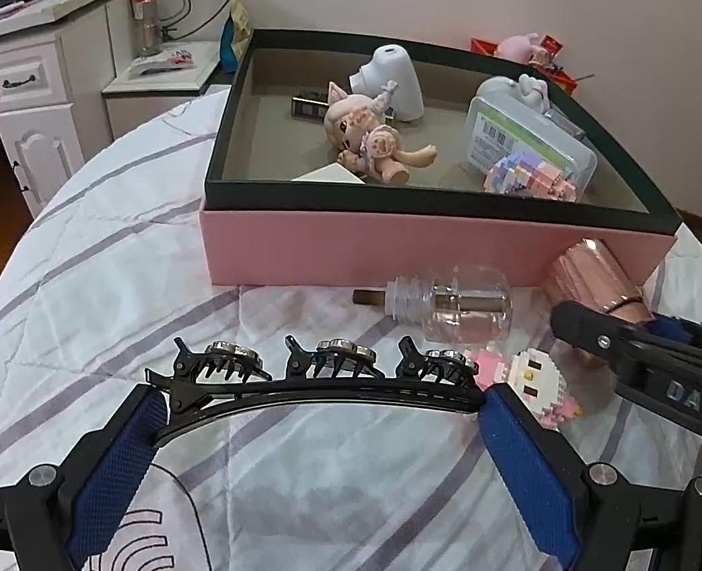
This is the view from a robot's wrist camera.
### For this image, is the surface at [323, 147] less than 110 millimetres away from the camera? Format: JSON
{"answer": false}

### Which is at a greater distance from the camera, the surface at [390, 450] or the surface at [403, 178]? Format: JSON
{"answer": "surface at [403, 178]"}

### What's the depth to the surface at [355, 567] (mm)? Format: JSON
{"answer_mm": 118}

